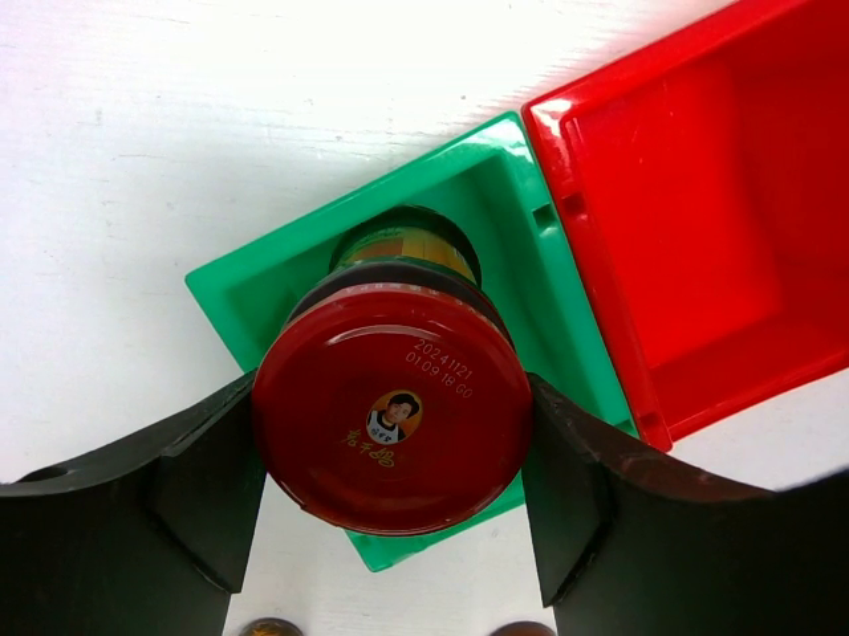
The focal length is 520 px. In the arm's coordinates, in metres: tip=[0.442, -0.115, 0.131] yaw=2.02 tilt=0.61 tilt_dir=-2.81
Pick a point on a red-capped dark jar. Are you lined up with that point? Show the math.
Red-capped dark jar: at (391, 424)
Going straight down, the gripper lands at: (395, 381)
Error right in the image ~ -0.002 m
Error up in the image ~ 0.003 m
Image right, in the arm's axes = (cos(yaw), sin(yaw)) = (cos(2.02), sin(2.02)) = (-0.434, 0.901)
Image up, in the arm's axes = (-sin(yaw), cos(yaw)) = (-0.901, -0.434)
Move = error right * image right + error up * image up = -0.002 * (-0.434, 0.901) + 0.003 * (-0.901, -0.434) = (-0.002, -0.003) m
Target = tip + move = (0.442, -0.115) + (-0.002, -0.003) = (0.440, -0.118) m
Distance to move = sqrt((-0.002)**2 + (-0.003)**2) = 0.004 m
Lined up (within 0.02 m)? 0.004 < 0.02, so yes
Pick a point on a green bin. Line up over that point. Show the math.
Green bin: at (251, 298)
Going straight down, the gripper lands at: (395, 381)
Error right in the image ~ -0.048 m
Error up in the image ~ 0.015 m
Image right, in the arm's axes = (cos(yaw), sin(yaw)) = (cos(2.02), sin(2.02)) = (-0.434, 0.901)
Image up, in the arm's axes = (-sin(yaw), cos(yaw)) = (-0.901, -0.434)
Move = error right * image right + error up * image up = -0.048 * (-0.434, 0.901) + 0.015 * (-0.901, -0.434) = (0.007, -0.050) m
Target = tip + move = (0.442, -0.115) + (0.007, -0.050) = (0.449, -0.165) m
Distance to move = sqrt(0.007**2 + (-0.050)**2) = 0.050 m
Lined up to begin with (within 0.02 m)? 0.050 >= 0.02, so no
